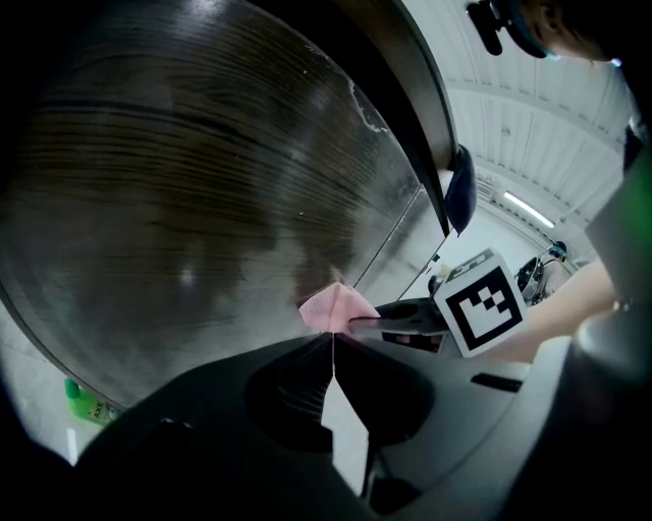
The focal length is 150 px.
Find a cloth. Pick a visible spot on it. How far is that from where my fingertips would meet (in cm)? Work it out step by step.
Where the fingertips would meet: pixel (339, 331), depth: about 11.0 cm
Cloth: pixel (335, 306), depth: about 20.7 cm
Ahead = object depth - fingertip depth = 20.7 - 11.0 = 9.7 cm
Right of the fingertips: about 0.2 cm
Down from the fingertips: about 1.0 cm
Distance = sqrt(ahead^2 + right^2 + down^2) = sqrt(9.7^2 + 0.2^2 + 1.0^2) = 9.8 cm
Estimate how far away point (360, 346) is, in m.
0.083
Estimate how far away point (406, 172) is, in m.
0.134
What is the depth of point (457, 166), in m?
0.164
